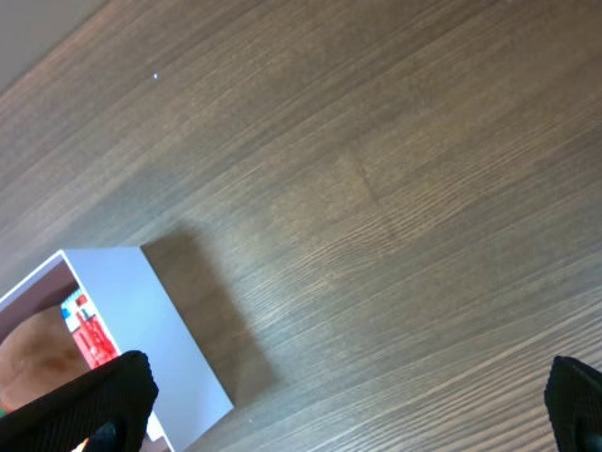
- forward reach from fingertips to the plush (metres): 0.191
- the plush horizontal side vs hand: left
